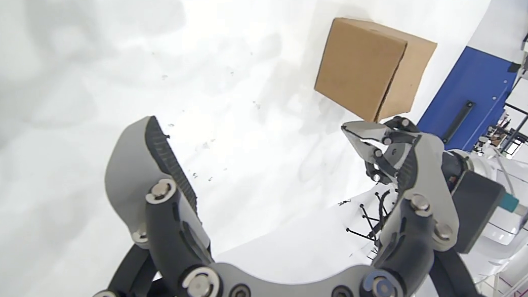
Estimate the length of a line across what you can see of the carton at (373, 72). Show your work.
Physical span ≈ 11.2 cm
Endpoints: (322, 55), (418, 87)
Apparent span = √((418 − 322)² + (87 − 55)²) = 101 px
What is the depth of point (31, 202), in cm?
14.9
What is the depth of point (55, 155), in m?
0.146
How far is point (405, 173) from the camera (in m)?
0.103
